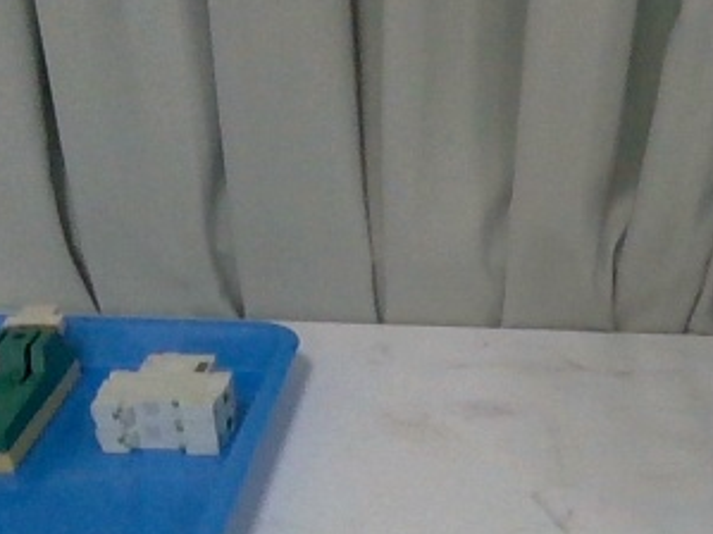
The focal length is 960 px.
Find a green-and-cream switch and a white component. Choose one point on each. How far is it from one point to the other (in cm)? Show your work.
Green-and-cream switch: at (10, 399), depth: about 58.8 cm
White component: at (168, 408), depth: about 57.7 cm
Gap in the image plane: about 10.2 cm
Depth gap = 58.8 - 57.7 = 1.1 cm
Straight-line distance = sqrt(gap in the image plane^2 + depth gap^2) = sqrt(10.2^2 + 1.1^2) = 10.3 cm
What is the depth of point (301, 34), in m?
0.614
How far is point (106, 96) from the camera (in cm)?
64.5
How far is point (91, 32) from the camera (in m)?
0.621
